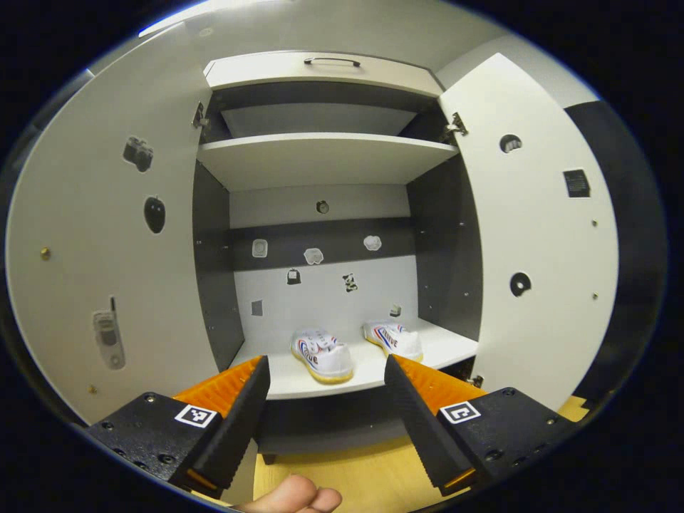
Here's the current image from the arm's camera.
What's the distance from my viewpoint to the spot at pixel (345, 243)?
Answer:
About 0.575 metres
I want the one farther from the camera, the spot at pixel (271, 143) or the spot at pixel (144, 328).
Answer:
The spot at pixel (271, 143)
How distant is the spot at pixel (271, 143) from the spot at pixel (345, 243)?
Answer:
About 0.335 metres
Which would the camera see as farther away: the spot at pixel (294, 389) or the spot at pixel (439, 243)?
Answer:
The spot at pixel (439, 243)
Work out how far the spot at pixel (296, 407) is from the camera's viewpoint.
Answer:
About 0.426 metres
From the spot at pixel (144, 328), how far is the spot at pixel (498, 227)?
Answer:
About 0.473 metres
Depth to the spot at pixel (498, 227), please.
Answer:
About 0.309 metres
